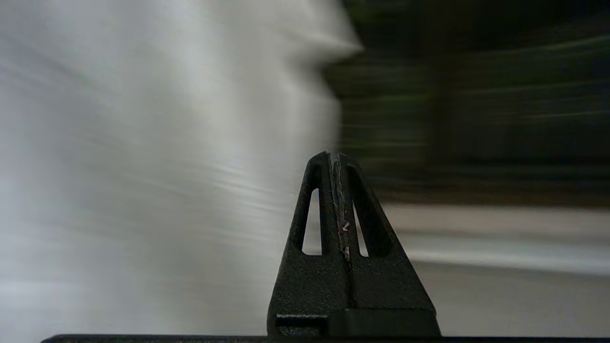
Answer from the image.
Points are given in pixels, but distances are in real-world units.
the point at (475, 203) ↔ the point at (491, 291) distance ... 14 inches
the point at (579, 170) distance from viewpoint ... 33 inches
the point at (431, 215) camera range ... 38 inches
